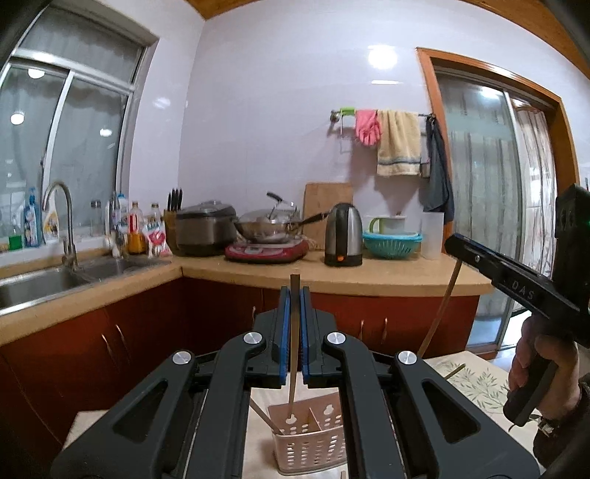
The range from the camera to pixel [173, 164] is 55.4 inches.
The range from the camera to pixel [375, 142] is 40.0 inches.
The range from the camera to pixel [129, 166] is 41.2 inches.
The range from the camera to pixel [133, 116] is 40.2 inches.
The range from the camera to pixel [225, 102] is 51.9 inches.
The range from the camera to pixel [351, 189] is 45.1 inches.
